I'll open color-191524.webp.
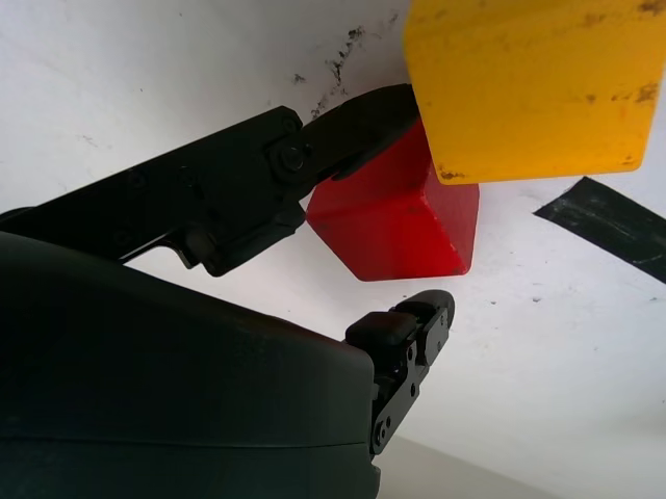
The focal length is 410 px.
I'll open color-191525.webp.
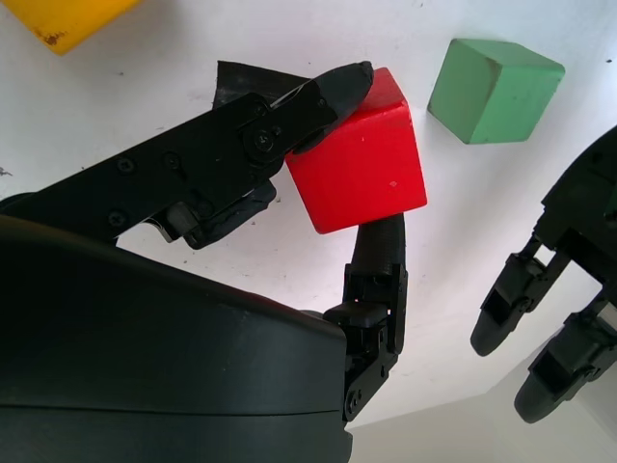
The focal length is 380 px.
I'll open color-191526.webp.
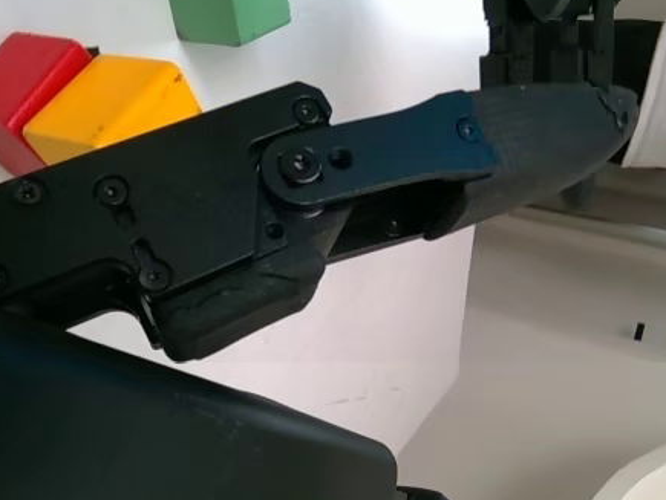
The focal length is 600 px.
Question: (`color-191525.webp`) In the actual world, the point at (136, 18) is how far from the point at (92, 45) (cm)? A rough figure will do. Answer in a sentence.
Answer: It's about 2 centimeters.

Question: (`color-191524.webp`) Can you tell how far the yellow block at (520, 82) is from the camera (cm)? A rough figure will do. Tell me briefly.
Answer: 9 centimeters or so.

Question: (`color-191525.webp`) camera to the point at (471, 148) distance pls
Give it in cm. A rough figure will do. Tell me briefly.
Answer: 29 centimeters, roughly.

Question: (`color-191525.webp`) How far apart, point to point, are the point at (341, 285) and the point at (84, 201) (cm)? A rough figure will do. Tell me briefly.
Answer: Estimated: 31 centimeters.

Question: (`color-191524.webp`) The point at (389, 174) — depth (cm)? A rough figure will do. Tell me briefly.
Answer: Maybe 14 centimeters.

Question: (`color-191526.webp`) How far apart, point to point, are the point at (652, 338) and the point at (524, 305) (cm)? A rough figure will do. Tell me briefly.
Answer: Around 32 centimeters, point to point.

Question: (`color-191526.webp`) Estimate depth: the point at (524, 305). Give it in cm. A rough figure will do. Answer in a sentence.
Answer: Its depth is about 159 centimeters.

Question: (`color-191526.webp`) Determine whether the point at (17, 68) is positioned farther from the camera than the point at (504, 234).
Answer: No.

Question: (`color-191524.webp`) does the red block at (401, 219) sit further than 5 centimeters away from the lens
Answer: Yes.

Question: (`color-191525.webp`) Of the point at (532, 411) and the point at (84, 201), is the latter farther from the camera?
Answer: No.

